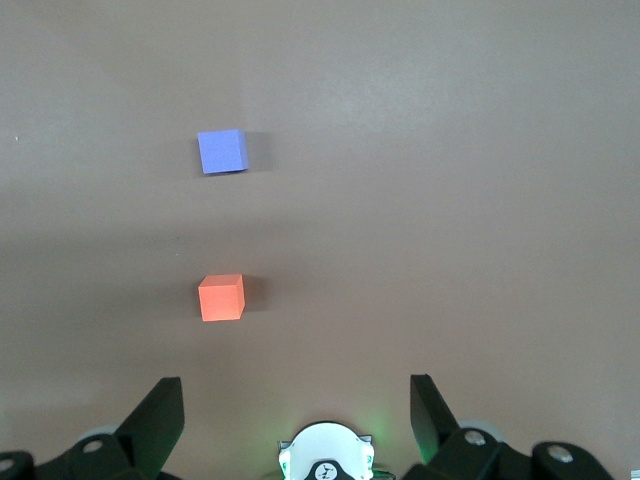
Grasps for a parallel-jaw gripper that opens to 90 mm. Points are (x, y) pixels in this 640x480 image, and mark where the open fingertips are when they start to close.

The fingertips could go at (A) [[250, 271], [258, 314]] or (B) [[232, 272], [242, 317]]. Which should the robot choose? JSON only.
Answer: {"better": "B", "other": "misses"}

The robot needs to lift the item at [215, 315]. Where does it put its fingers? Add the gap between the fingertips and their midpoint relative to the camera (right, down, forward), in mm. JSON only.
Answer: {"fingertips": [[198, 297], [249, 296]], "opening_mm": 88, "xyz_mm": [-168, 95, 660]}

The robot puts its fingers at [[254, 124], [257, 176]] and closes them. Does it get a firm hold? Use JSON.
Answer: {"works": false, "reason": "slips"}

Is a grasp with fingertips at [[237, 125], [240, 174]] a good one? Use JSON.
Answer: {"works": true}

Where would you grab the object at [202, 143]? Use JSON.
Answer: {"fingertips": [[215, 125], [236, 177]]}

